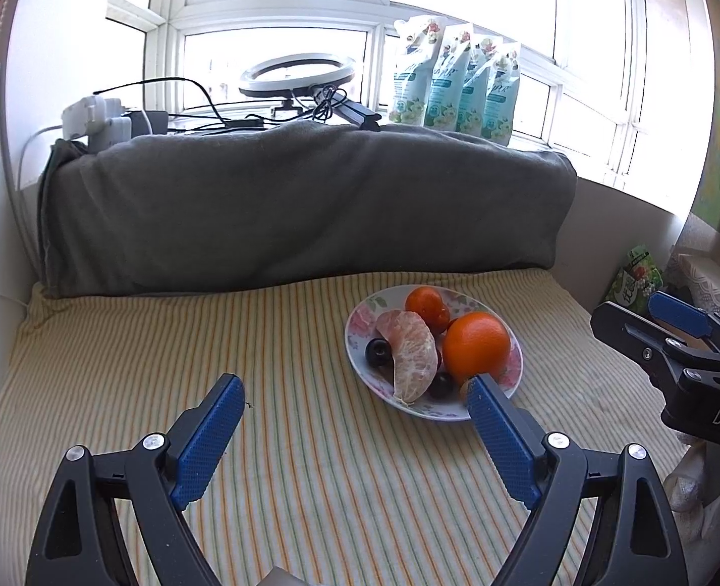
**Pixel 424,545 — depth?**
15.6 cm

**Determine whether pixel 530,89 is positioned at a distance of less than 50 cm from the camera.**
No

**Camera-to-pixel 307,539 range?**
15.7 cm

